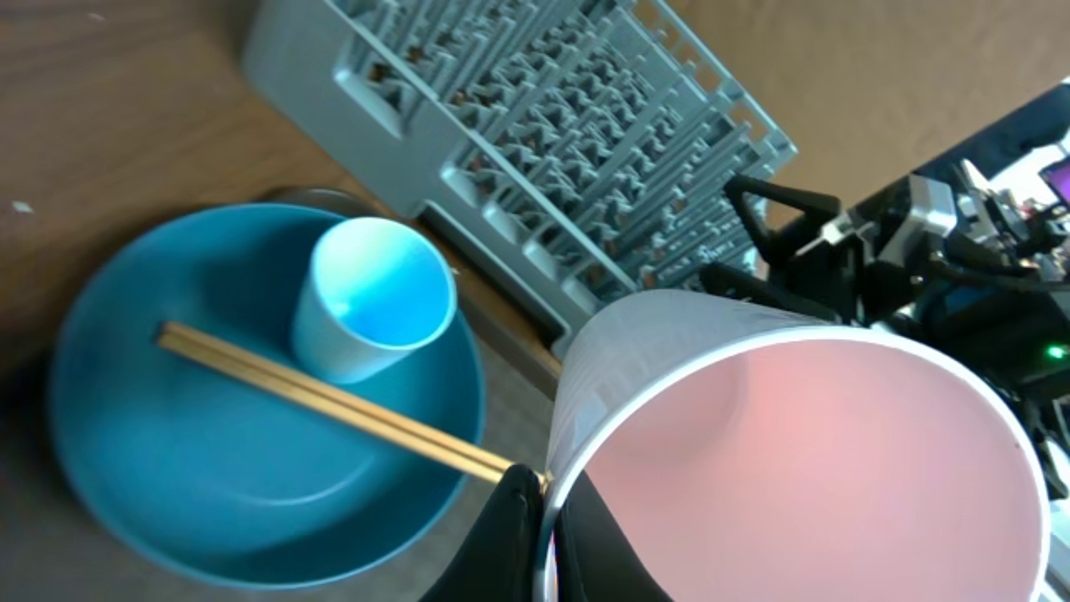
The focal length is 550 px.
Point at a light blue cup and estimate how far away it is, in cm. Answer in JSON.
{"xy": [377, 303], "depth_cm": 33.0}
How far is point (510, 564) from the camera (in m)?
0.06
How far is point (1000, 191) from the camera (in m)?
2.24
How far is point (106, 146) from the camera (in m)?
0.32
